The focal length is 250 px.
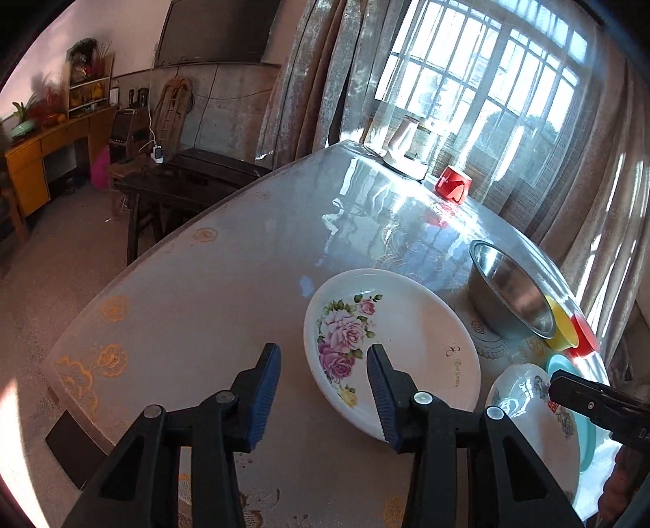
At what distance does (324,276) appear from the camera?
244 millimetres

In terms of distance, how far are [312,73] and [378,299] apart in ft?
3.692

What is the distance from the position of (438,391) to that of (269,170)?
4.283 feet

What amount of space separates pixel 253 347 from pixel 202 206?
944 millimetres

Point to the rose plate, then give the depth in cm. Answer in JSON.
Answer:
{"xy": [410, 337], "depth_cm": 21.1}

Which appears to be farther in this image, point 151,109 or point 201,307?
point 151,109

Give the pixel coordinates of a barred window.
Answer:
[499, 94]

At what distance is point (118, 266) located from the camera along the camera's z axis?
3.233ft

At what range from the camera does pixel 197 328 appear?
0.167 metres

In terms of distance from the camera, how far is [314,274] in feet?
0.794

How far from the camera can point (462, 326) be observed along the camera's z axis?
0.205 m

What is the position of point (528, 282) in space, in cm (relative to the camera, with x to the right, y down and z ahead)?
(32.6, -0.1, 29.7)

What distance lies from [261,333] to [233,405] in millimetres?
111

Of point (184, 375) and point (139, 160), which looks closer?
point (184, 375)

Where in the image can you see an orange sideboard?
(44,150)

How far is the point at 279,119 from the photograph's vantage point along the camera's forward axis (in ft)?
3.342

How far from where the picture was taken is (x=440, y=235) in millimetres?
404

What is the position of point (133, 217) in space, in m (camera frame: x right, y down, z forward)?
(-0.905, -0.316, 0.906)

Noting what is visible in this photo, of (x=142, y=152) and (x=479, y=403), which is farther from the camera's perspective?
(x=142, y=152)

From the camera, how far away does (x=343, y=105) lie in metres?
0.852
